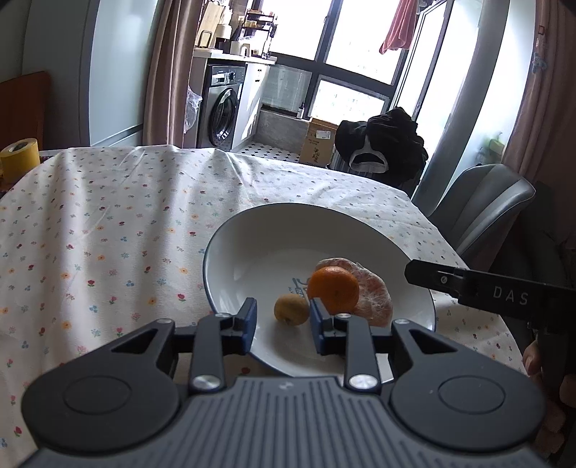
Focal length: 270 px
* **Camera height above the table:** 0.181 meters
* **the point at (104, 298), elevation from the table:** 0.000 meters
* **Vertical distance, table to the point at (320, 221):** 0.030 meters
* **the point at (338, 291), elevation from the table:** 0.034 meters
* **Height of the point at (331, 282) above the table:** 0.037 meters
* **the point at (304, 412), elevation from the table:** 0.124 meters
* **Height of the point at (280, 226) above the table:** 0.026 meters
